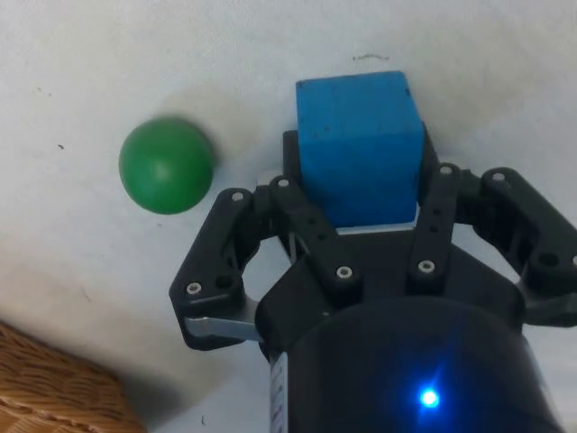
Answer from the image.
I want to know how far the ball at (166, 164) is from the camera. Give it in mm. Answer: 236 mm
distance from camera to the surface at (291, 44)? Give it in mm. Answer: 240 mm
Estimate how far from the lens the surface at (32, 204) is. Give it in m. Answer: 0.299 m
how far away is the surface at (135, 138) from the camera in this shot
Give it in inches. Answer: 9.5 in
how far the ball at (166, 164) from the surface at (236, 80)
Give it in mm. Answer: 52 mm
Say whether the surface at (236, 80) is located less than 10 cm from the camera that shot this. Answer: No
